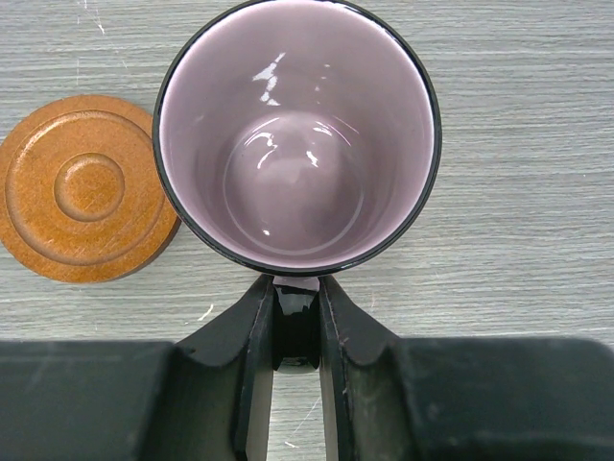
farther of the spot at pixel 326,305 and the spot at pixel 297,199: the spot at pixel 297,199
the spot at pixel 358,165 camera distance: 15 cm
measured depth of the spot at pixel 469,91: 24 cm
camera depth of the spot at pixel 127,230: 21 cm
closest to lens, the spot at pixel 435,102 or the spot at pixel 157,252: the spot at pixel 435,102
